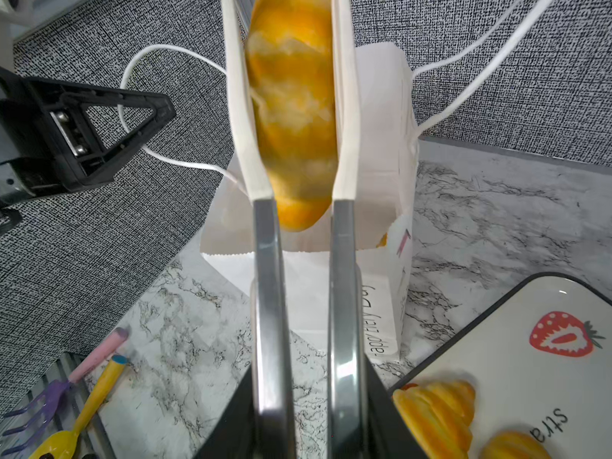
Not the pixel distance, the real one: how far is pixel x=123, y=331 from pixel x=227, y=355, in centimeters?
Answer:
Around 23.7 cm.
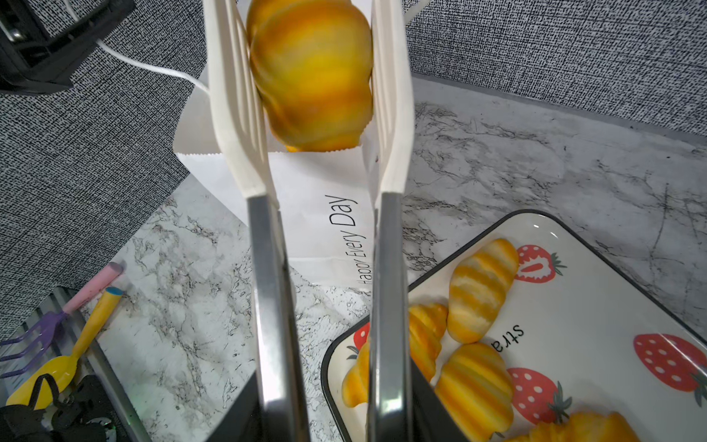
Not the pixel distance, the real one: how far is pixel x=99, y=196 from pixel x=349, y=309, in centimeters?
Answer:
Around 53.4 cm.
